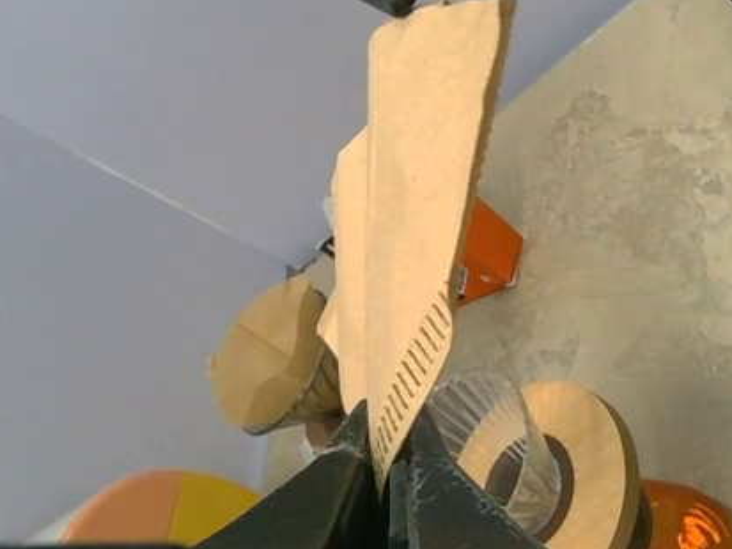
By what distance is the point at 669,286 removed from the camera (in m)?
0.54

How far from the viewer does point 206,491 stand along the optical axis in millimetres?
652

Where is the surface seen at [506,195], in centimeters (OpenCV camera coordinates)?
(14.3, -8.0, 76.6)

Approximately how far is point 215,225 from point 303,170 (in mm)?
169

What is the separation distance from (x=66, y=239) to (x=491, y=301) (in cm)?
52.7

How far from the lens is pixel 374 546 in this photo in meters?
0.10

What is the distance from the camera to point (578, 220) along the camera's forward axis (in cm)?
65.6

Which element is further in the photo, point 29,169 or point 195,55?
point 29,169

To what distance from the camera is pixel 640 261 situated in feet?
1.89

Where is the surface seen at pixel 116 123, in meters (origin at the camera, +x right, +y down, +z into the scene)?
(-0.306, -0.187, 0.975)

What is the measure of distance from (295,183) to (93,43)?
292 millimetres

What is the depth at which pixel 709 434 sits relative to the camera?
0.46 metres

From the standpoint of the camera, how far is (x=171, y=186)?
1055 millimetres

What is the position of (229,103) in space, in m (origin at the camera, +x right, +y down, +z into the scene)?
(-0.162, -0.205, 0.938)

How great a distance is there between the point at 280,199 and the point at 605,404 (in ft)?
2.49

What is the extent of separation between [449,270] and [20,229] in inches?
35.49

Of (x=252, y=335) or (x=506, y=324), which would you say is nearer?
(x=252, y=335)

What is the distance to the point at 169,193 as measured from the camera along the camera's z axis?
1066 mm

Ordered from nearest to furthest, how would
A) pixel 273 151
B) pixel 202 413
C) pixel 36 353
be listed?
1. pixel 36 353
2. pixel 202 413
3. pixel 273 151

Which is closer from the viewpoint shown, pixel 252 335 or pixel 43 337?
pixel 252 335

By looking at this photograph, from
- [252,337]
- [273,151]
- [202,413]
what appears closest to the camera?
[252,337]

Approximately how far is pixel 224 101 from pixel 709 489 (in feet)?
2.32

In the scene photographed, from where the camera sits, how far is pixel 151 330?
3.098 ft
